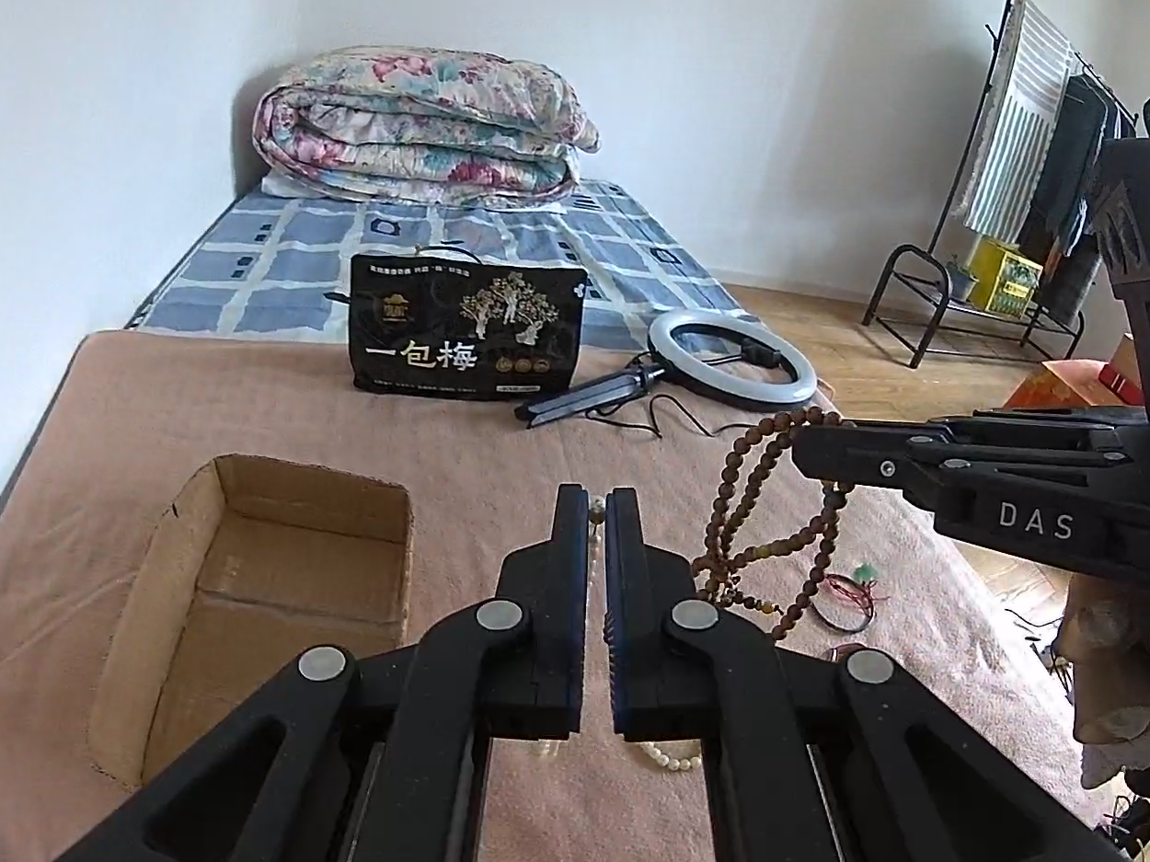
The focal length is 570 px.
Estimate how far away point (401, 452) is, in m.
0.502
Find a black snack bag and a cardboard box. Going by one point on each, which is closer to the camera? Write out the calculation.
Black snack bag: at (433, 328), depth ≈ 54.8 cm
Cardboard box: at (270, 560), depth ≈ 35.2 cm
Depths: 35.2 < 54.8
Answer: cardboard box
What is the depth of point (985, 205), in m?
1.694
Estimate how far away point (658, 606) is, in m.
0.080
